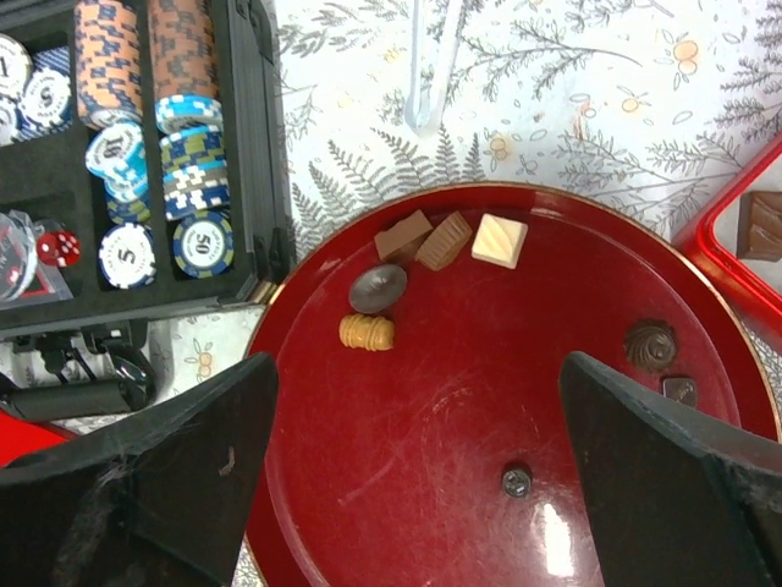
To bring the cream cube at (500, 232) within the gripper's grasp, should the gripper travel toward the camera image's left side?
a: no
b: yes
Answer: a
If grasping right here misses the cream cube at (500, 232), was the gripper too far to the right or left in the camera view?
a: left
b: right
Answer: a
